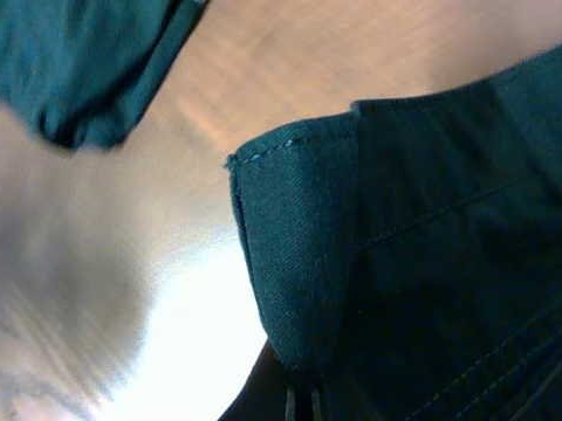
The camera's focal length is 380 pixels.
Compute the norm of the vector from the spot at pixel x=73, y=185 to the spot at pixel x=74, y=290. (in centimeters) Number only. 6.9
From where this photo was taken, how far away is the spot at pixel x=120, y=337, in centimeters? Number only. 24.1
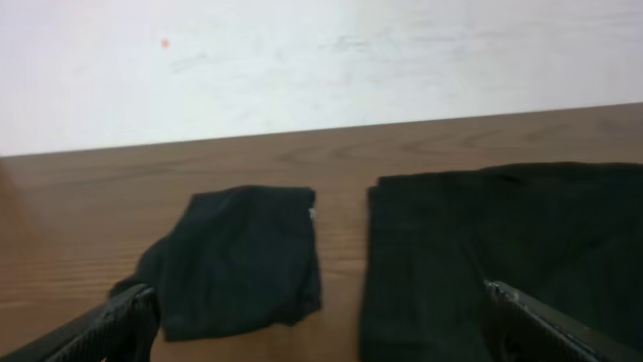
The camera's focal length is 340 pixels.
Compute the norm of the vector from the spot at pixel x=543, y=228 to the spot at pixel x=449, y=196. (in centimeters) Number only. 9.9
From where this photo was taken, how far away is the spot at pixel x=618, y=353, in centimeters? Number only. 6.2
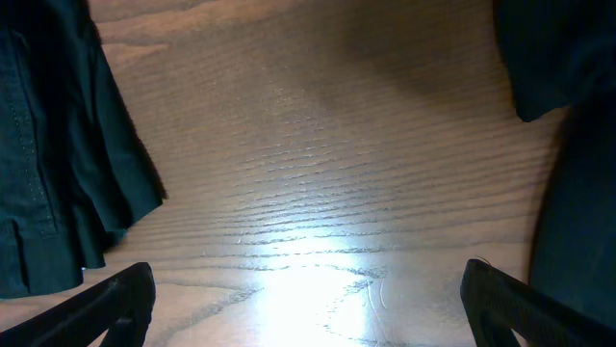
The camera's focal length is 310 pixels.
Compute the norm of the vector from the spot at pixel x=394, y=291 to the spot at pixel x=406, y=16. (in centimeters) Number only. 17.1
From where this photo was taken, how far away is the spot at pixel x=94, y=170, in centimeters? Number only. 23.8
